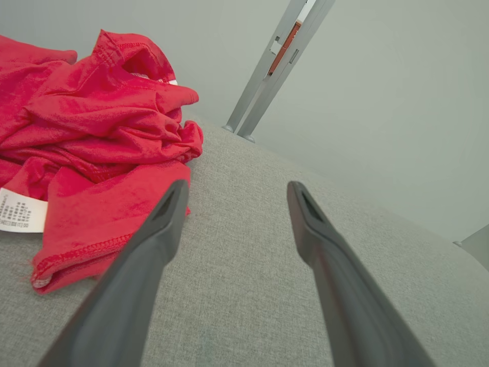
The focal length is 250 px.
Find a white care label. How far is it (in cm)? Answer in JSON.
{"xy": [18, 212], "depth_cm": 16.0}
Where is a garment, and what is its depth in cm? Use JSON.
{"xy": [38, 124], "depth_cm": 18.6}
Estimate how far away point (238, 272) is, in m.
0.22
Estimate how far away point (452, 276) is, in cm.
40.8
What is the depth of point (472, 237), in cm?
93.4
